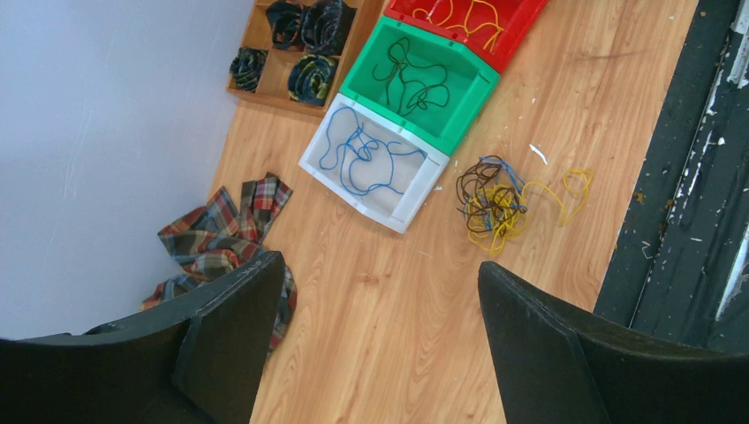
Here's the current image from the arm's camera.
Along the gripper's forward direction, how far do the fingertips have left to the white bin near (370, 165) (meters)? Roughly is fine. About 0.35 meters.
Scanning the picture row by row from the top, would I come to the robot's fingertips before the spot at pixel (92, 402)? Yes.
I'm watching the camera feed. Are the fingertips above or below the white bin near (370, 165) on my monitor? Below.
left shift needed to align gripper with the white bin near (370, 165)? yes
